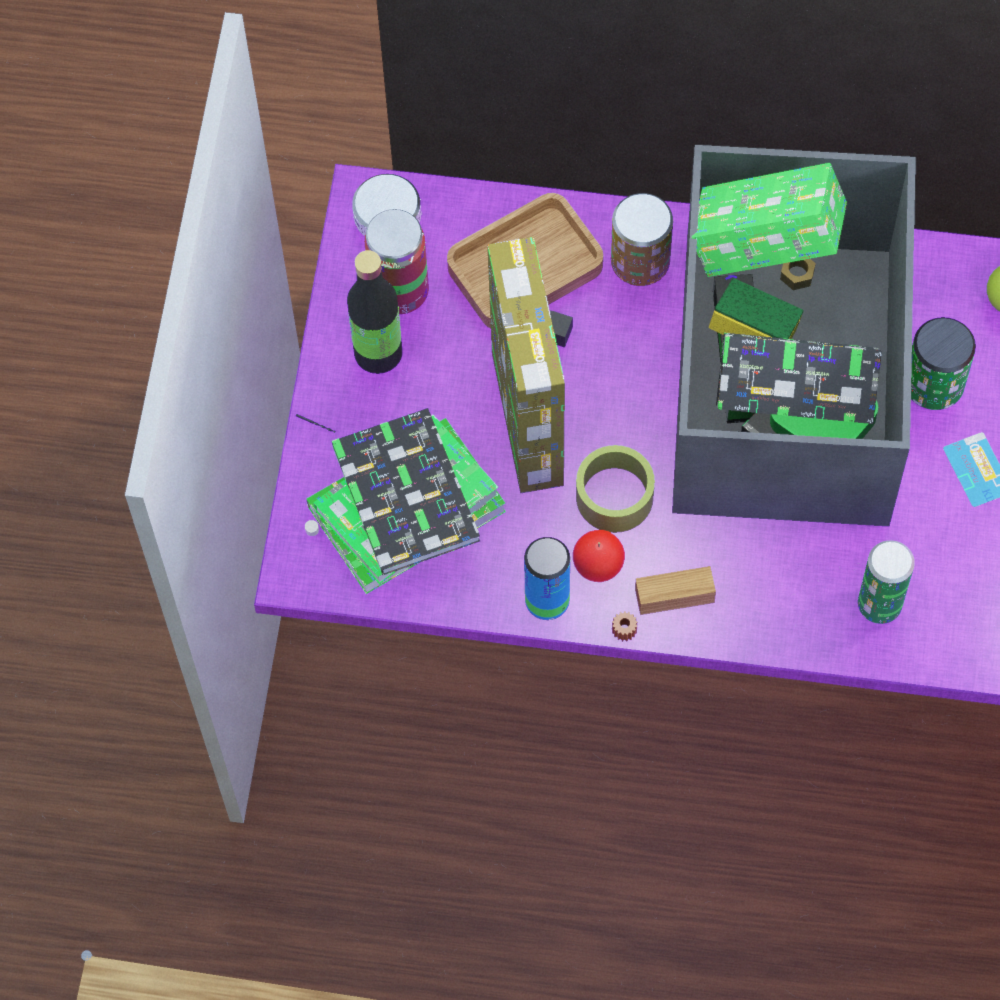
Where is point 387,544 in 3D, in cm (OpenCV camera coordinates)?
(-13.2, 5.2, 347.3)

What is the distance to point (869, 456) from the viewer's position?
336.9 centimetres

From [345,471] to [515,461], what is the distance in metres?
0.21

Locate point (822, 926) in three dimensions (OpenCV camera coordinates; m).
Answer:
(0.458, 0.606, 4.220)

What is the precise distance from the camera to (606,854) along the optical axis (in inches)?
168.03

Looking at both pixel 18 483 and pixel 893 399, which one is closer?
pixel 893 399

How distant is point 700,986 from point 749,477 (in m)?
1.03

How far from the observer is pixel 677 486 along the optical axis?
3483 mm

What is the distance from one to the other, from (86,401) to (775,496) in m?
1.46

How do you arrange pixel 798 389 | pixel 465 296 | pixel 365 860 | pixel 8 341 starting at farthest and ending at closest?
pixel 8 341, pixel 365 860, pixel 465 296, pixel 798 389

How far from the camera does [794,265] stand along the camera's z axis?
3.68 metres

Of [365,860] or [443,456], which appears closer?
[443,456]

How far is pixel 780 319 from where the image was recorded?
356.6cm

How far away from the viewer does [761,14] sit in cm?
394.2

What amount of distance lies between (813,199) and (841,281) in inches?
10.98

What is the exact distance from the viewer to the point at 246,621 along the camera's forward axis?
4092 mm

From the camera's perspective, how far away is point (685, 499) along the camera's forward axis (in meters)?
3.52

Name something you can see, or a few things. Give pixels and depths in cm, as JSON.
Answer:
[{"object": "tray", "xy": [555, 244], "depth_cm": 370.4}]
